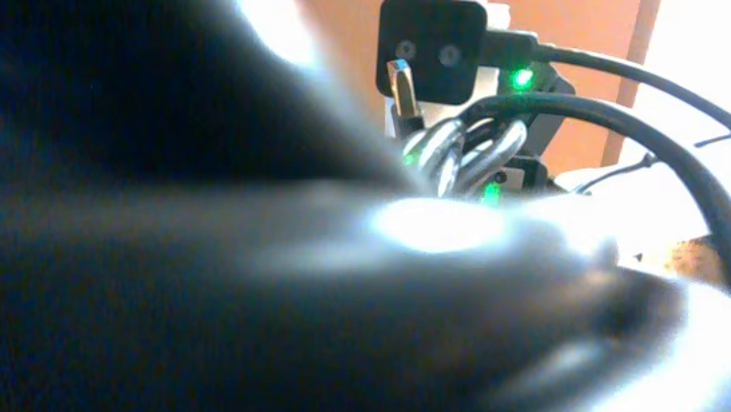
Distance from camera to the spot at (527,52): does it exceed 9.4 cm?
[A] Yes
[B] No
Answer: A
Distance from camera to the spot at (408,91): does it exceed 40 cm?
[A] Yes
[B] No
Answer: B
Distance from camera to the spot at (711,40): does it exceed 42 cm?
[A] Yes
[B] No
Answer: A
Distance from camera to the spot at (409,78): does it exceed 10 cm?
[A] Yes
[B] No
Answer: A
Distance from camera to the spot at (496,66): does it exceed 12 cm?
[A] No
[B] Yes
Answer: B
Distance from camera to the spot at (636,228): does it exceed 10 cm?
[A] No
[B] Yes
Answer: B
